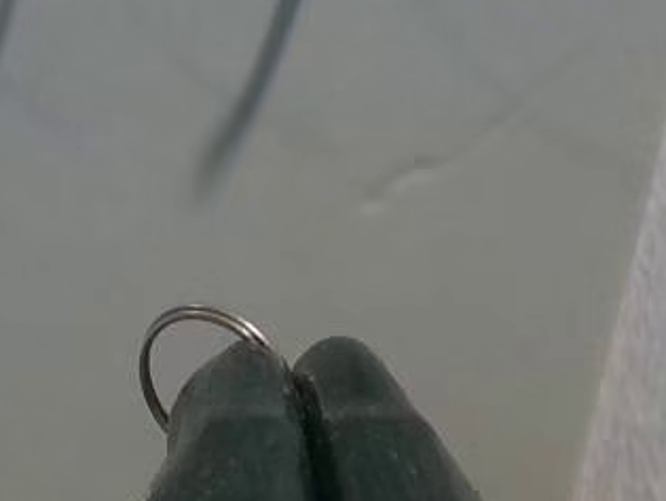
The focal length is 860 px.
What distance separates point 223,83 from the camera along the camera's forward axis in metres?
0.169

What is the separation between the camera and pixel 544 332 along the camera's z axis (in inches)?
6.36

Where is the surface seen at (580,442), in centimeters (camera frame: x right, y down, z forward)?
(4.5, 3.6, 16.4)

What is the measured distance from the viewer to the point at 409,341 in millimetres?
166

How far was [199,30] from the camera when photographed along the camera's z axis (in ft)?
0.553

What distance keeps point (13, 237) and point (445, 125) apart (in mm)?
96

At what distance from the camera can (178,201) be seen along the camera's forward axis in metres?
0.174

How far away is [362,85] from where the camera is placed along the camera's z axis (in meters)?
0.162

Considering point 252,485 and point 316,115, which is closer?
point 252,485

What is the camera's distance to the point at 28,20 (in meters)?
0.177

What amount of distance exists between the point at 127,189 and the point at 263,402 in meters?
0.108

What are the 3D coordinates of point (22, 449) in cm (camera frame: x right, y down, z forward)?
(-7.3, 4.7, 19.2)

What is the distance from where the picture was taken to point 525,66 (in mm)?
156

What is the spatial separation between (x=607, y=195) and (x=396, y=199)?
3.6cm

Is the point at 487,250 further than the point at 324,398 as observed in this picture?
Yes

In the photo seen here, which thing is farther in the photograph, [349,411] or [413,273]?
[413,273]

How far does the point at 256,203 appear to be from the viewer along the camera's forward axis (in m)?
0.170

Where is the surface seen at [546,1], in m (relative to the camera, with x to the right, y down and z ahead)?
(0.035, -0.041, 0.154)

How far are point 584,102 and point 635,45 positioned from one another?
1.1cm

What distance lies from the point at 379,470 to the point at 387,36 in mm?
107

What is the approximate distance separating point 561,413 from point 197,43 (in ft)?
0.323
